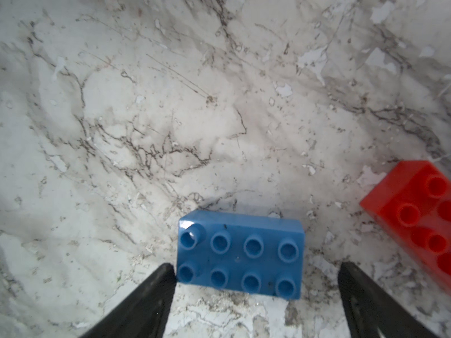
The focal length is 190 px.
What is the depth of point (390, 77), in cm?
10.3
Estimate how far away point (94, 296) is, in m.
0.124
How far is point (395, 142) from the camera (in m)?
0.103
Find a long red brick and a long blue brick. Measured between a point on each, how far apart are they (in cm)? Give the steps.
Long red brick: pixel (448, 237), depth ≈ 8.6 cm
Long blue brick: pixel (240, 254), depth ≈ 9.0 cm
Gap in the image plane ≈ 9.5 cm
Depth gap = 9.0 − 8.6 = 0.4 cm
Distance = √(gap in the image plane² + depth gap²) = √(9.5² + 0.4²) = 9.5 cm
